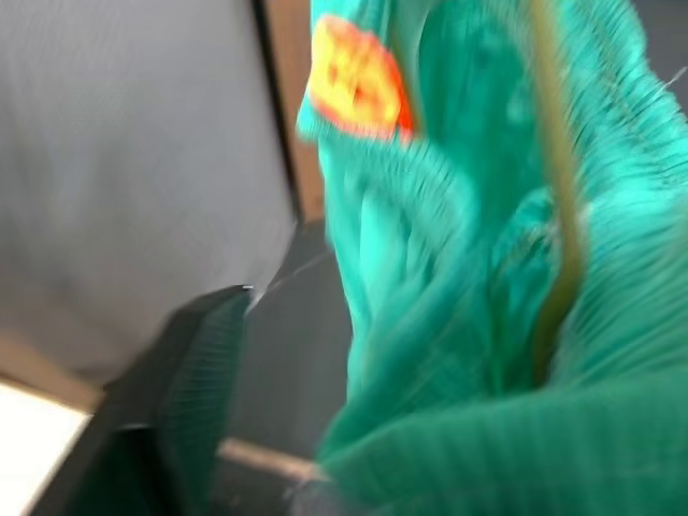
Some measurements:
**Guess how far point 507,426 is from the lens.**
Somewhere near 6cm.

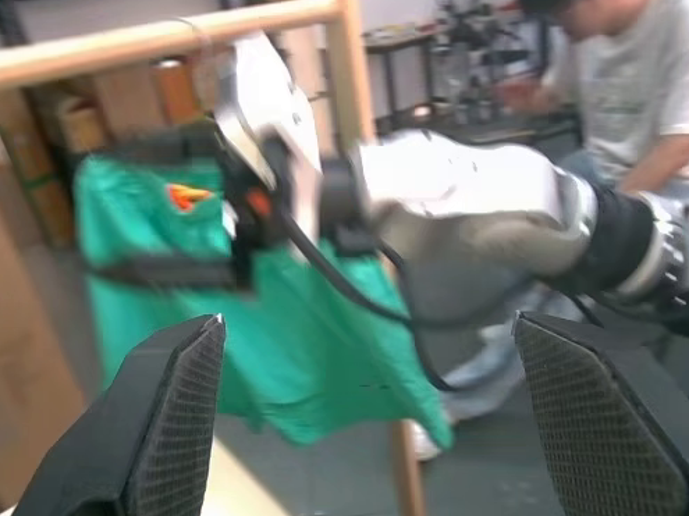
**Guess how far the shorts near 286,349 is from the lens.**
Somewhere near 59cm.

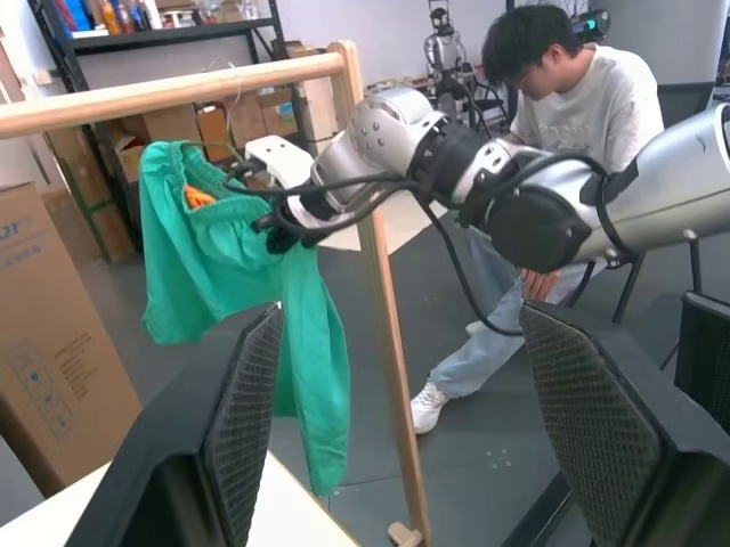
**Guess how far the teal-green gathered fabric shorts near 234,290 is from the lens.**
Somewhere near 59cm.

